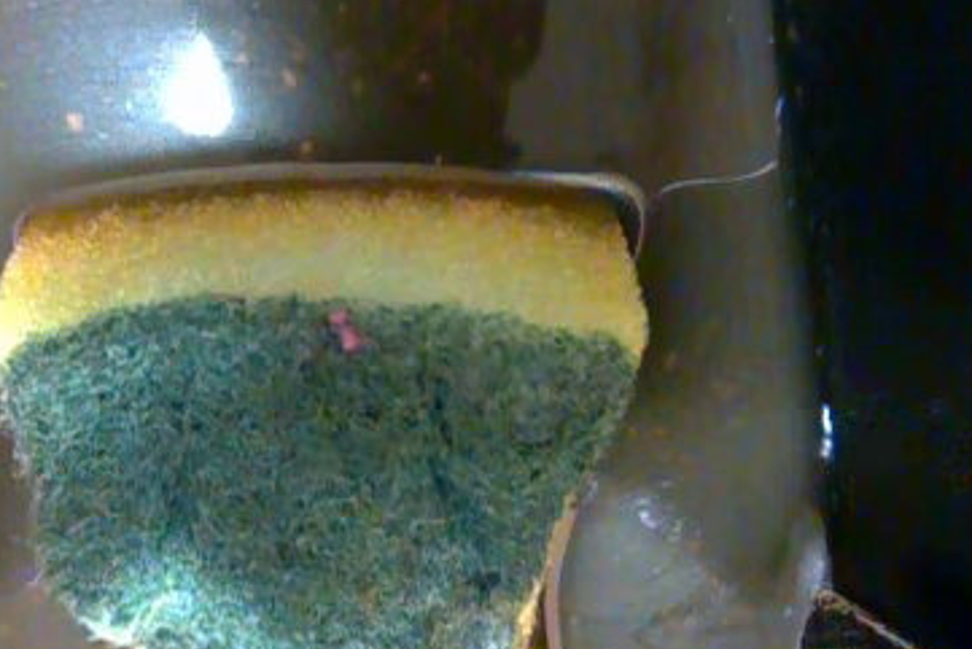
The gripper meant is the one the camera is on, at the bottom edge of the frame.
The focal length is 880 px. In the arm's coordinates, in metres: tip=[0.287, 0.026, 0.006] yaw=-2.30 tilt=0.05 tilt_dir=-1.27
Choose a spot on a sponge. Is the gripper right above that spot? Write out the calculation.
Sponge: pixel (316, 445)
Where the gripper would land: (372, 629)
Offset right in the picture: about -0.005 m
Offset up in the picture: about 0.029 m
Picture right, in the arm's axes = (cos(yaw), sin(yaw)) = (cos(-2.30), sin(-2.30)) = (-0.666, -0.746)
Picture up, in the arm's axes = (-sin(yaw), cos(yaw)) = (0.746, -0.666)
Move = offset right * picture right + offset up * picture up = -0.005 * (-0.666, -0.746) + 0.029 * (0.746, -0.666) = (0.025, -0.016) m
New position = tip + move = (0.287, 0.026) + (0.025, -0.016) = (0.312, 0.010) m
Length of the move = sqrt(0.025^2 + (-0.016)^2) = 0.030 m
Lined up (within 0.02 m)? 0.030 >= 0.02, so no
